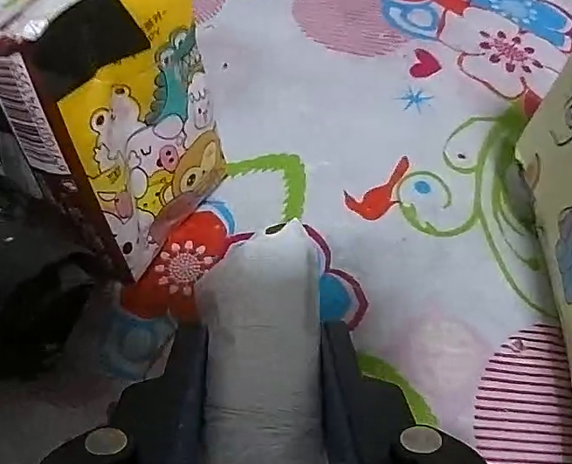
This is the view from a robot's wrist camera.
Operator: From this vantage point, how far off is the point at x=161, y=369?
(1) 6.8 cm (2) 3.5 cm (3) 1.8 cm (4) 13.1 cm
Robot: 4
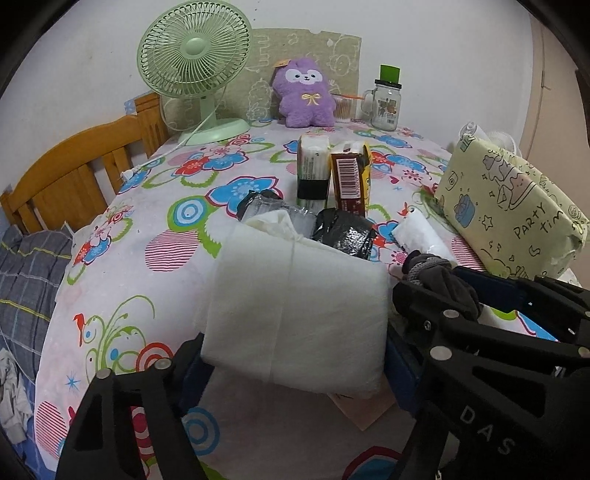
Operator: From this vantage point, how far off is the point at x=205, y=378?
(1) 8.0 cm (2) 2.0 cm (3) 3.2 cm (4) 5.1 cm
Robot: 1
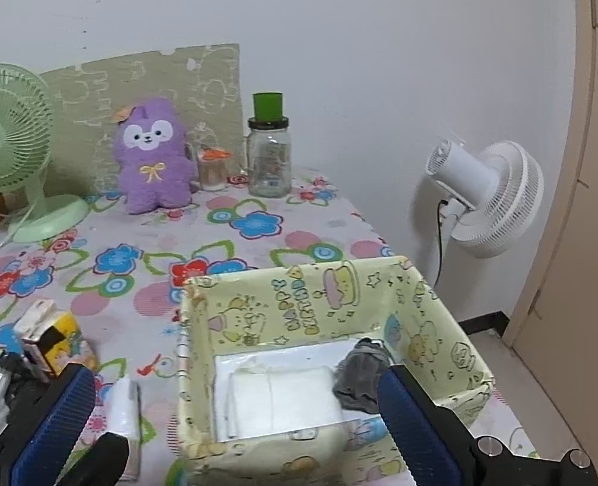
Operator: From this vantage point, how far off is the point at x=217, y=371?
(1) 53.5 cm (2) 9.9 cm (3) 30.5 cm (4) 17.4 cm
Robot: 3
